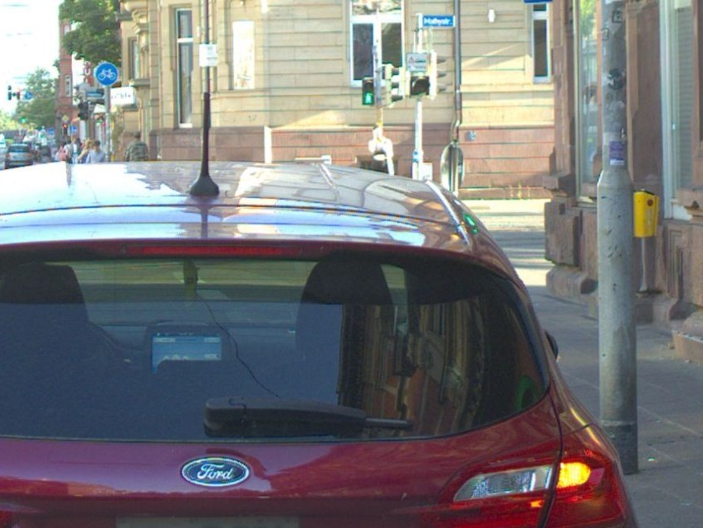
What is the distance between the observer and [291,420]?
4.76m

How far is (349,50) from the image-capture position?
6255 centimetres

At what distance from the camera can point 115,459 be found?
4.68 meters

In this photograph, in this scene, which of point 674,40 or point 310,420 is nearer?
point 310,420

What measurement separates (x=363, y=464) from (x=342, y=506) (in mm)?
78

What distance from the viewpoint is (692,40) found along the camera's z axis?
64.4 feet

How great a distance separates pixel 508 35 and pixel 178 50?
55.4 ft

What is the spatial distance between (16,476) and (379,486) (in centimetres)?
60

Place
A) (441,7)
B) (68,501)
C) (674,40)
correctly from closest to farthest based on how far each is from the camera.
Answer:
(68,501), (674,40), (441,7)

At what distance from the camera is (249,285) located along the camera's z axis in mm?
4904

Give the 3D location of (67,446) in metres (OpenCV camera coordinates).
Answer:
(-0.46, 0.30, 4.61)

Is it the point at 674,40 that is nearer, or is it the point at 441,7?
the point at 674,40

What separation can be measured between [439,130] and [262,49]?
439cm

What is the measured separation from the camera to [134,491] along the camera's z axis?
4663mm

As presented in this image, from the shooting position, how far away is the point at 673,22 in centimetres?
1975

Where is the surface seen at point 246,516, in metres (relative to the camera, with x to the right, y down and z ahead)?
(-0.18, 0.41, 4.68)

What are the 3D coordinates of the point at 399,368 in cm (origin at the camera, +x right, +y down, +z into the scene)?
(8, 17, 476)

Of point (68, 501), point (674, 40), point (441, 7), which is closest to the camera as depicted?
point (68, 501)

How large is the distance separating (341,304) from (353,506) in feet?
1.17

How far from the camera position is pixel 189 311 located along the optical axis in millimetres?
4751

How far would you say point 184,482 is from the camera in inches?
185

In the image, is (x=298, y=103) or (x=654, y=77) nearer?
(x=654, y=77)

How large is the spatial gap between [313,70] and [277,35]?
115 centimetres
